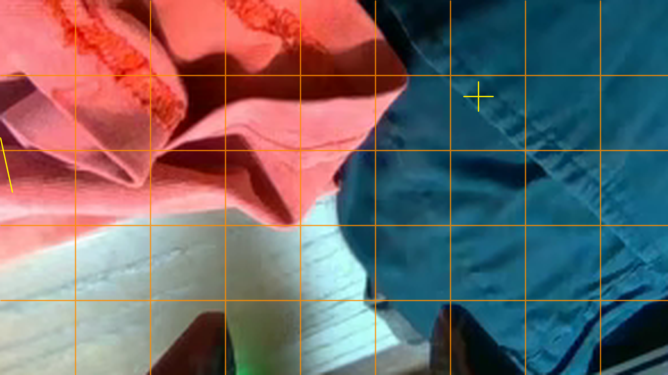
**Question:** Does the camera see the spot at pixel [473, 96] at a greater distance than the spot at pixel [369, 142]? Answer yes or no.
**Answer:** No

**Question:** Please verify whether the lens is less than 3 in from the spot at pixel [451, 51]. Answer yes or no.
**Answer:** No

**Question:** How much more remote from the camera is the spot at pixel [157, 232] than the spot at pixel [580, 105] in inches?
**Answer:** 2.5 in

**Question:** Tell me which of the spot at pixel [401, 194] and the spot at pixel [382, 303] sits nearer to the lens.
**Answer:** The spot at pixel [401, 194]

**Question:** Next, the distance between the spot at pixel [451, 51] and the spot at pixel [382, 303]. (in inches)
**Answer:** 4.6 in

